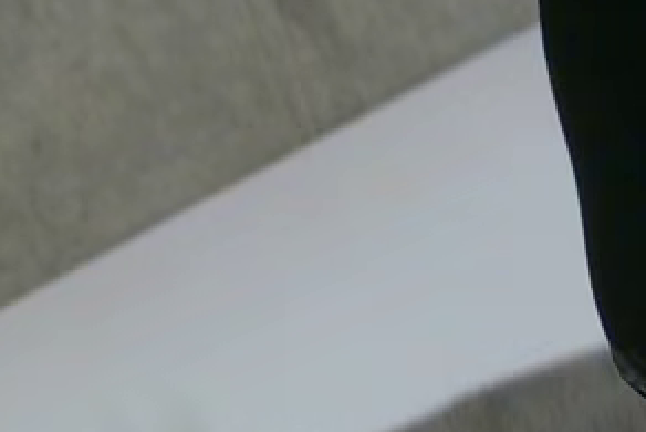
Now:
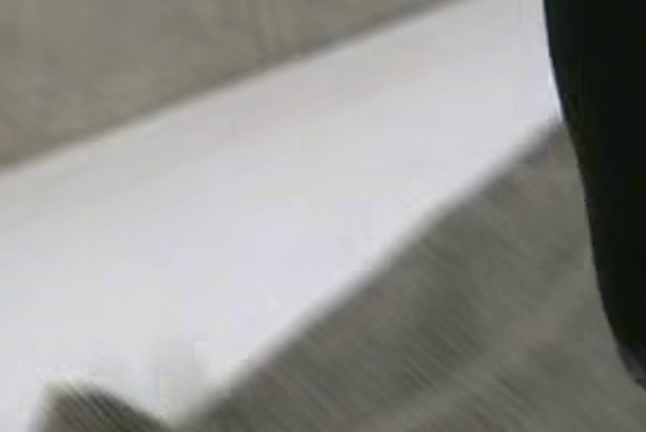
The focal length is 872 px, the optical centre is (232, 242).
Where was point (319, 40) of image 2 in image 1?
[352, 109]
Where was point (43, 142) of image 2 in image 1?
[84, 248]
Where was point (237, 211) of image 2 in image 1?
[334, 333]
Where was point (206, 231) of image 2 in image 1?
[307, 360]
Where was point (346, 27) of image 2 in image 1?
[377, 92]
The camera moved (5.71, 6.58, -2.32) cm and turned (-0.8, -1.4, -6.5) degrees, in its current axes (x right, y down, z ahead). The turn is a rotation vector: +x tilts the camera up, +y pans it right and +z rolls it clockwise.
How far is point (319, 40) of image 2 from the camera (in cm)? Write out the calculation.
Match in image 1: (352, 109)
Lens distortion: small
Without the rotation = (352, 109) rotated by (0.8, 1.4, 6.5) degrees = (389, 112)
Parallax in y = 112 - 40 = 72 px
Pixels from centre = 112 - 242 = -130 px
Depth = (focal length * move down - pixels from centre * move ahead) / parallax = (872 * 6.58 - (-130) * (-2.32)) / 72 = (5737.76 - 301.6) / 72 = 5436.16 / 72 = 75.5 cm
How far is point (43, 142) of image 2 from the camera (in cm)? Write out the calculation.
Match in image 1: (84, 248)
Lens distortion: small
Without the rotation = (84, 248) rotated by (0.8, 1.4, 6.5) degrees = (107, 220)
Parallax in y = 220 - 142 = 78 px
Pixels from centre = 220 - 242 = -22 px
Depth = (focal length * move down - pixels from centre * move ahead) / parallax = (872 * 6.58 - (-22) * (-2.32)) / 78 = (5737.76 - 51.04) / 78 = 5686.72 / 78 = 72.9 cm
